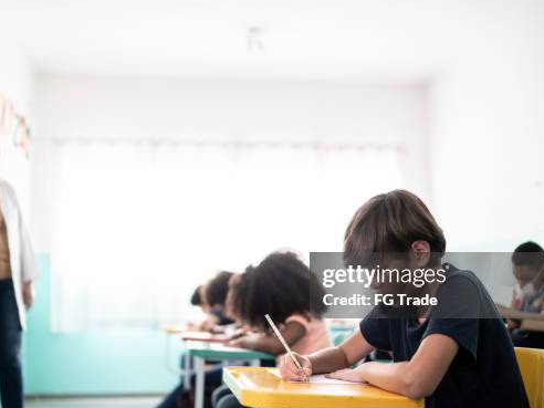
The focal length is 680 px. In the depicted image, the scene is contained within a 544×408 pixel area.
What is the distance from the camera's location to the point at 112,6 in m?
4.29

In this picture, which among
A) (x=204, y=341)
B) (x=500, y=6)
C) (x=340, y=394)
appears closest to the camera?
(x=340, y=394)

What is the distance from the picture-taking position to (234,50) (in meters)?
5.10

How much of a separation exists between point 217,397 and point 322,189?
3.22 metres

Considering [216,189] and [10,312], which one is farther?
[216,189]

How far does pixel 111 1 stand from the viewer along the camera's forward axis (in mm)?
4222

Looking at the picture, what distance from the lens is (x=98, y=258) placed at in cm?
534

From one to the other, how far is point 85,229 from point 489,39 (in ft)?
10.9

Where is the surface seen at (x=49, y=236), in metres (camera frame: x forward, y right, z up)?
(5.38, -1.78, -0.26)

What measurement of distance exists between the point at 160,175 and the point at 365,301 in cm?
343

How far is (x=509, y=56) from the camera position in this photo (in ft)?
14.8

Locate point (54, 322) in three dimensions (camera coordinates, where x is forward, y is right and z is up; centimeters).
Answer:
(525, -169, -92)

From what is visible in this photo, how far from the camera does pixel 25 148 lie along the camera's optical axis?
516cm

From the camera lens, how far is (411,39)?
194 inches

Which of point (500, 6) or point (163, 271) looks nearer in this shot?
point (500, 6)

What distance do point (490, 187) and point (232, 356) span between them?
3127 millimetres

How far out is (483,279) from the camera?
3.34 metres

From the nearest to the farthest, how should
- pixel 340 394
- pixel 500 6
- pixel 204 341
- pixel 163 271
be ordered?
pixel 340 394
pixel 204 341
pixel 500 6
pixel 163 271

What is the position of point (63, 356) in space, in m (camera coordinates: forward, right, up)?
(5.28, -1.63, -1.20)

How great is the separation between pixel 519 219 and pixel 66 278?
131 inches

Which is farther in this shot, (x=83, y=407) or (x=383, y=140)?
(x=383, y=140)

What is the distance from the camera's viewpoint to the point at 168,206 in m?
5.49

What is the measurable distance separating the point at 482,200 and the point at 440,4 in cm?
144
